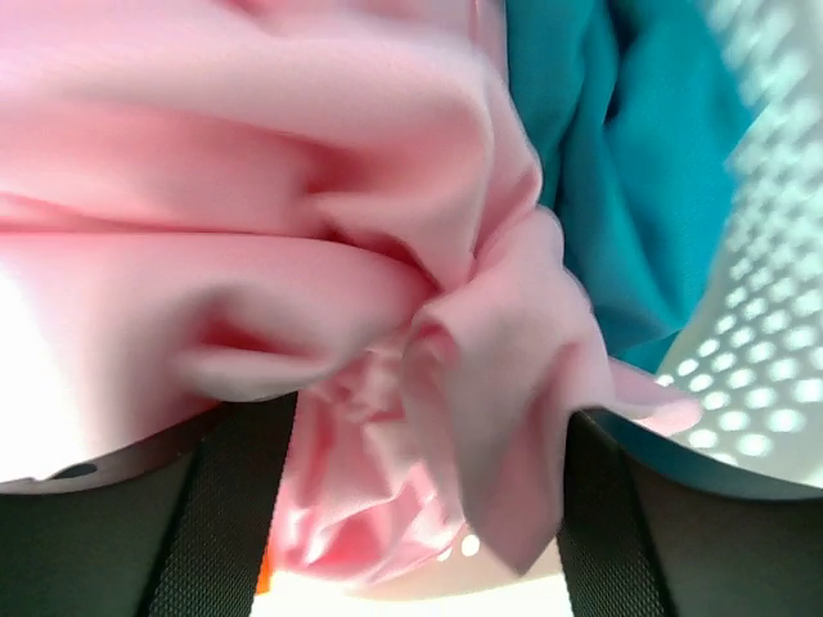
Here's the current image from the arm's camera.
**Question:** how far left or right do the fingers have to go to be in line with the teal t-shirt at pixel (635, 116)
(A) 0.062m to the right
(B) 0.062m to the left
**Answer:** A

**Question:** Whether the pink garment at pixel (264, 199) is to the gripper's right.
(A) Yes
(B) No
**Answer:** B

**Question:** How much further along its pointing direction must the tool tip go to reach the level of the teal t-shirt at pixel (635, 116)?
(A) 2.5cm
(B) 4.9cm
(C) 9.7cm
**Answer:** B

